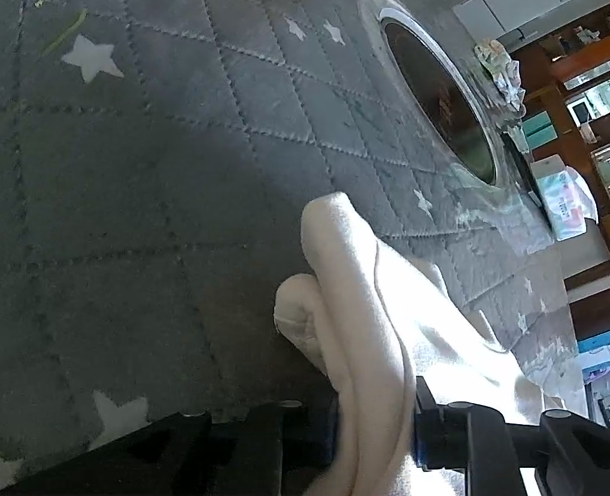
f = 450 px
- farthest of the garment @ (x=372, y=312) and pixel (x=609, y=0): pixel (x=609, y=0)
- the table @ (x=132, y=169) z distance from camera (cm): 14.4
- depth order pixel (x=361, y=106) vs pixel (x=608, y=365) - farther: pixel (x=608, y=365)
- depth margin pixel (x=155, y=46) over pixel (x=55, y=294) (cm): 6.5
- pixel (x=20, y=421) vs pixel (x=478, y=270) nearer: pixel (x=20, y=421)
